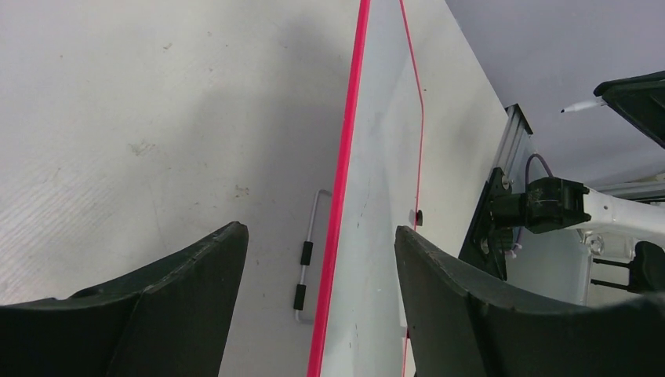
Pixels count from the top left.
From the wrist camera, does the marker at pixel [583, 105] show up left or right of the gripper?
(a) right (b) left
a
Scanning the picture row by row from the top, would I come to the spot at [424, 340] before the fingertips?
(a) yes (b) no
b
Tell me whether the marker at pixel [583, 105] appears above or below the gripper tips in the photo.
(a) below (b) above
b
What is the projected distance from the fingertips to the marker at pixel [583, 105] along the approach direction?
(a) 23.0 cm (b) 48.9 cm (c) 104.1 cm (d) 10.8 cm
a
